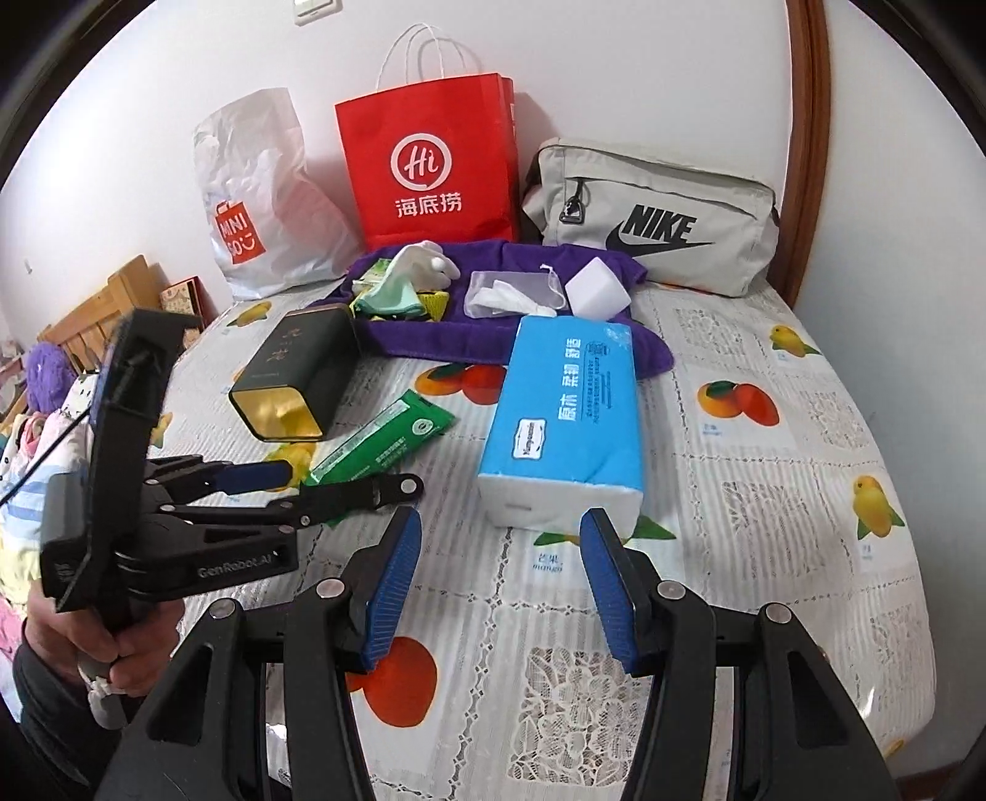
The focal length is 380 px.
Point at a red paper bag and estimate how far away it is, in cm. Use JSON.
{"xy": [432, 161], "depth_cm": 41.3}
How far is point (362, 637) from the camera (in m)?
0.067
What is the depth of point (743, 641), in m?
0.061
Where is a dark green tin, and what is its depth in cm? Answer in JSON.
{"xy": [296, 376], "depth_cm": 25.5}
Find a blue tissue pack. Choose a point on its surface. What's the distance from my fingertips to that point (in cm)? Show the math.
Where the fingertips would meet: pixel (504, 523), depth ≈ 12.9 cm
Blue tissue pack: pixel (567, 419), depth ≈ 20.9 cm
Ahead = object depth - fingertip depth = 20.9 - 12.9 = 8.0 cm
Right of the fingertips ≈ 3.6 cm
Down from the fingertips ≈ -3.6 cm
Straight-line distance = √(ahead² + right² + down²) = √(8.0² + 3.6² + (-3.6)²) = 9.5 cm
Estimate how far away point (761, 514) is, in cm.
21.4
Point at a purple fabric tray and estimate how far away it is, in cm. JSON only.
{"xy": [493, 345], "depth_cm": 32.7}
